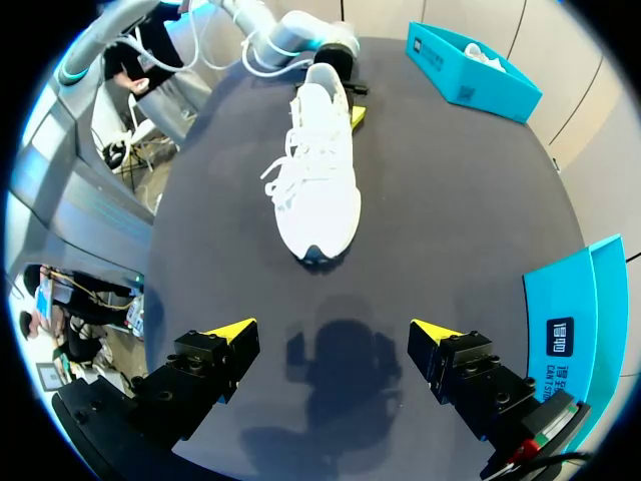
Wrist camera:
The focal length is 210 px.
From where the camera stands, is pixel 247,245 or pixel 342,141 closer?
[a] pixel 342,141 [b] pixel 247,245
[a] pixel 342,141
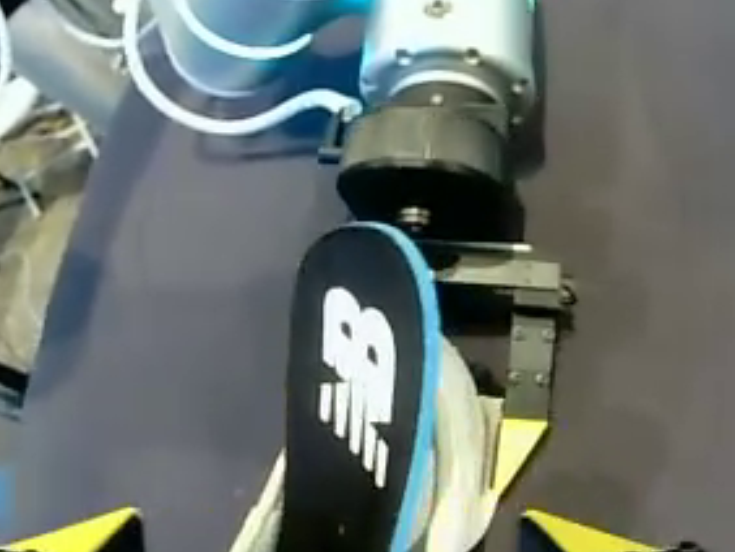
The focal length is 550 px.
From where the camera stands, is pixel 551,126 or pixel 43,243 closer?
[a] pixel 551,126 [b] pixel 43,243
[a] pixel 551,126
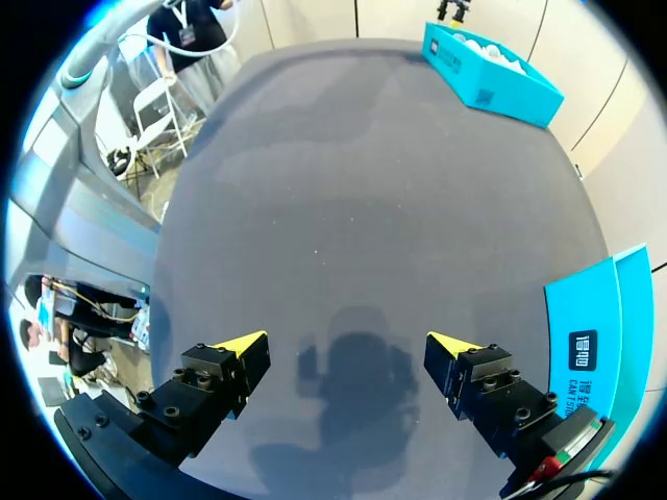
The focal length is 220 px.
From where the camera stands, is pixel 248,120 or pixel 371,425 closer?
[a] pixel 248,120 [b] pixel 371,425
[b] pixel 371,425
